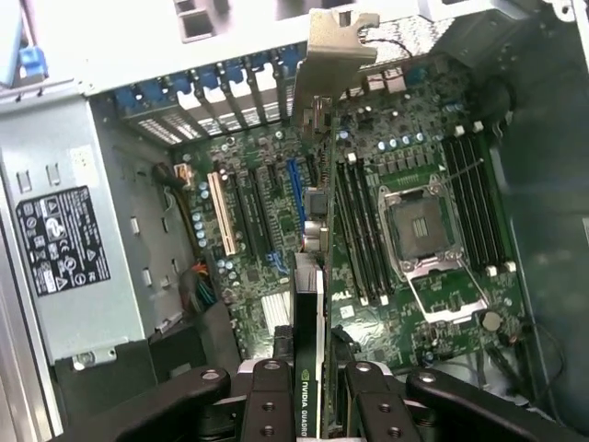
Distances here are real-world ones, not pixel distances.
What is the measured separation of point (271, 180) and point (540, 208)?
25.4 cm

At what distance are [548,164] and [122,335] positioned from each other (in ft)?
1.161

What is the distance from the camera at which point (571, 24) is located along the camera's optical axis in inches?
9.34

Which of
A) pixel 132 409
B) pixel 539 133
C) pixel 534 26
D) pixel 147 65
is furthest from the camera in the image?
pixel 539 133

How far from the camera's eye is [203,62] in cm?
23.1

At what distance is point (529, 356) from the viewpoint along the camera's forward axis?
391 millimetres

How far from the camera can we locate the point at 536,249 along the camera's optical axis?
345 mm

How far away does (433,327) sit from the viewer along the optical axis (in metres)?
0.376

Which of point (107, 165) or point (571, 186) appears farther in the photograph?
point (571, 186)

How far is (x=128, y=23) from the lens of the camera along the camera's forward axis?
0.397 meters

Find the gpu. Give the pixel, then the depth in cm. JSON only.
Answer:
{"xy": [308, 305], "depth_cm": 13.3}

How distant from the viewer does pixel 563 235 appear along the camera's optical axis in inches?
11.95

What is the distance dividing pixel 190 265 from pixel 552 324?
35.8cm

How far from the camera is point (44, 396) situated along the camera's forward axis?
0.236 m

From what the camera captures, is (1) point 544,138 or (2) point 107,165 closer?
(2) point 107,165

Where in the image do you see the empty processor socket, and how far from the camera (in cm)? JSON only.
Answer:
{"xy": [425, 226], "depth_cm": 38.0}

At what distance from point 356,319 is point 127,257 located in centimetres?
23.9

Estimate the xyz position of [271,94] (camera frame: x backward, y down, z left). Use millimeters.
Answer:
(-302, -109, 18)

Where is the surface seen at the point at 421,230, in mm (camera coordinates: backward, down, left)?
(-380, 6, -134)
